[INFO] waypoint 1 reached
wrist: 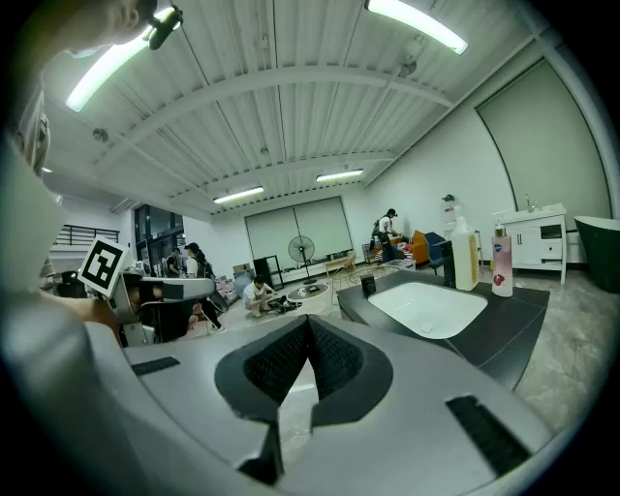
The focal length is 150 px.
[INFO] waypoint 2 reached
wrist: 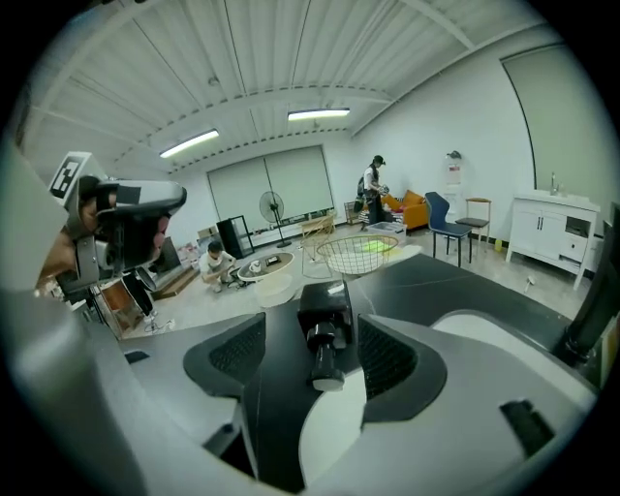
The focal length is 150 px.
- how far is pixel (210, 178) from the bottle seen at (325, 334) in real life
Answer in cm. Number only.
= 488
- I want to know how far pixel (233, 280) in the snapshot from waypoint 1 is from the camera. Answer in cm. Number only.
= 438
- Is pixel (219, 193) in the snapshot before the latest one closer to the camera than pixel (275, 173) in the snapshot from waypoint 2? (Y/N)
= Y
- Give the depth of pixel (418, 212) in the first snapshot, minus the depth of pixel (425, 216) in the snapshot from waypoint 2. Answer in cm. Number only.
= 80
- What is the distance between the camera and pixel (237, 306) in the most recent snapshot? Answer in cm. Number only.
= 161
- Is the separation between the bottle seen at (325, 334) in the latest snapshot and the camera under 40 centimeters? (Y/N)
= Y
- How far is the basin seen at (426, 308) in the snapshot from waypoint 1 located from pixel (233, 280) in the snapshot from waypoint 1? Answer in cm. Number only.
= 499
